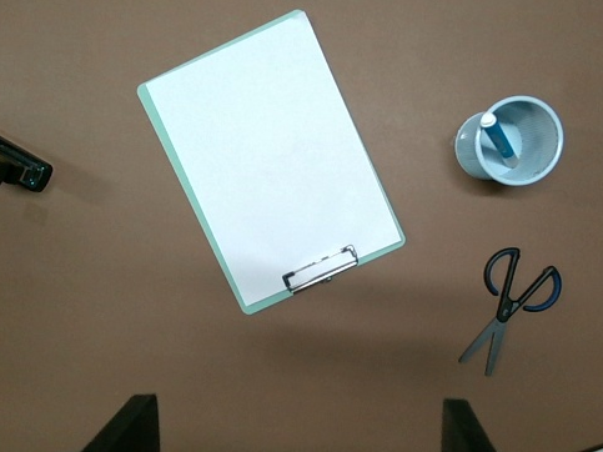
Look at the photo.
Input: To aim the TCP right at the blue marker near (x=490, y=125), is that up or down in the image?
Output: Go up to aim at the blue marker near (x=490, y=125).
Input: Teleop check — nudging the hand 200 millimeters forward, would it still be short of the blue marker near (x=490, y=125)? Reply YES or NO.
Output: YES
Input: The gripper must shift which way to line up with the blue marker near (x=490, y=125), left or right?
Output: right
